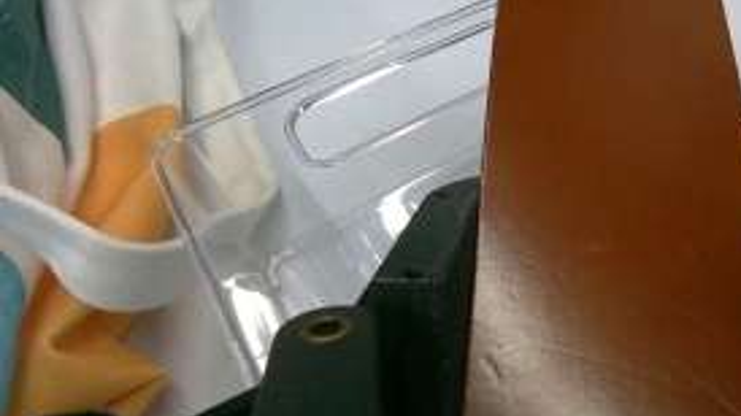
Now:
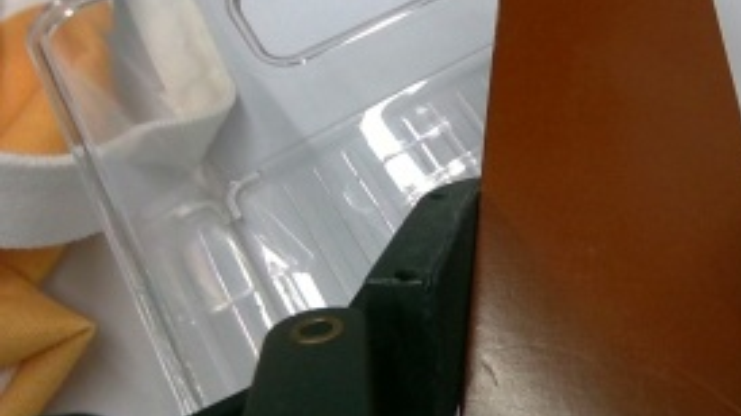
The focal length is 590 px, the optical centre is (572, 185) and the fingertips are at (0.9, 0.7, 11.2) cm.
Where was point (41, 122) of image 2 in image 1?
[134, 212]
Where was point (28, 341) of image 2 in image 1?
[120, 385]
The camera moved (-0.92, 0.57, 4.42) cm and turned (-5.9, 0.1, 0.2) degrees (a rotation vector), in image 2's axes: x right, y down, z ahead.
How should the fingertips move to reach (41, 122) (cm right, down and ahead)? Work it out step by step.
Match in image 1: (134, 212)
Lens distortion: small
Without the rotation = (134, 212) rotated by (5.9, -0.1, -0.2) degrees = (132, 153)
Shift in x = 132 − 41 = 91 px
Pixels from centre = 132 − 572 = -440 px
Depth = (focal length × move right − pixels from centre × move ahead) ÷ shift = (590 × (-0.92) − (-440) × 4.42) ÷ 91 = (-542.8 − (-1944.8)) ÷ 91 = 1402 ÷ 91 = 15.4 cm
Right of the camera ≈ -14.0 cm
Down from the camera ≈ -1.7 cm
Offset = (right, down, depth) − fingertips = (-14.0, -1.7, 15.4) − (0.9, 0.7, 11.2) = (-14.9, -2.4, 4.2) cm
If I closed now, would that point be between the fingertips? no
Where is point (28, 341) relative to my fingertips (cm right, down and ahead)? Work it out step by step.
Match in image 1: (120, 385)
Lens distortion: small
Without the rotation = (120, 385) rotated by (5.9, -0.1, -0.2) degrees = (132, 321)
Shift in x = 132 − 28 = 104 px
Pixels from centre = 132 − 572 = -440 px
Depth = (focal length × move right − pixels from centre × move ahead) ÷ shift = (590 × (-0.92) − (-440) × 4.42) ÷ 104 = (-542.8 − (-1944.8)) ÷ 104 = 1402 ÷ 104 = 13.5 cm
Right of the camera ≈ -12.6 cm
Down from the camera ≈ 3.6 cm
Offset = (right, down, depth) − fingertips = (-12.6, 3.6, 13.5) − (0.9, 0.7, 11.2) = (-13.5, 2.9, 2.3) cm
If I closed now, would that point be between the fingertips? no
